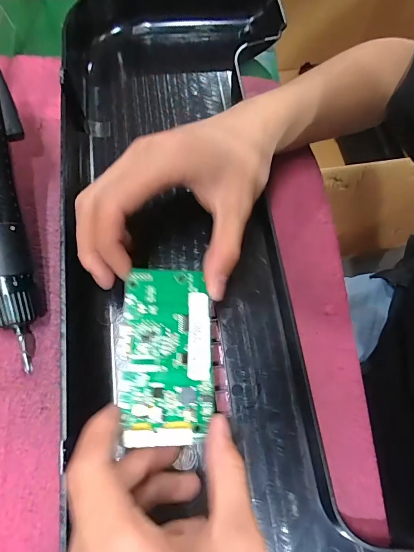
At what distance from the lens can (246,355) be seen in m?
0.238

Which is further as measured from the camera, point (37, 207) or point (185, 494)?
point (37, 207)

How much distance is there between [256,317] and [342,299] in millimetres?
65

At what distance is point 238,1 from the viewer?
333mm

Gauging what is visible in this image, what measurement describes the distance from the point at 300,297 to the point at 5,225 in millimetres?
198

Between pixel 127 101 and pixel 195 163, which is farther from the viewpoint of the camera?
pixel 127 101

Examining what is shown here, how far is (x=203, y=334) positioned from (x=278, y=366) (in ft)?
0.211

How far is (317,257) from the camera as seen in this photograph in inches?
10.61

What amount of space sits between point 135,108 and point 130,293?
0.187 metres

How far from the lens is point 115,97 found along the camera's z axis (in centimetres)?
31.0

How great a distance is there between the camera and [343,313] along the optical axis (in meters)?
0.250

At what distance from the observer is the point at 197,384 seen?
191 millimetres

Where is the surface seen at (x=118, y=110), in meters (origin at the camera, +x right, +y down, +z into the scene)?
(-0.074, -0.140, 0.310)

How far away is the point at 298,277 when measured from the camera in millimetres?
262

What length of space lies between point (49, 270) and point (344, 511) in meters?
0.247

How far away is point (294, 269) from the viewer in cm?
26.4

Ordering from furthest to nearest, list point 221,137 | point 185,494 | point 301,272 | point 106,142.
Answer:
1. point 106,142
2. point 301,272
3. point 221,137
4. point 185,494

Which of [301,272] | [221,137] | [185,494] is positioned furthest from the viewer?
[301,272]

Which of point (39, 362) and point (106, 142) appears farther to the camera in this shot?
point (106, 142)

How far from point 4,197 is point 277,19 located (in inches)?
11.83

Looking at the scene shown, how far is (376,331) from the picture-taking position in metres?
0.413

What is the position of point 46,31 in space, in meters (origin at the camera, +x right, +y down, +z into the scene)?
(-0.160, -0.244, 0.372)

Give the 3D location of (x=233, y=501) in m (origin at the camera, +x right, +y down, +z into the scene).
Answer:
(0.011, 0.096, 0.147)
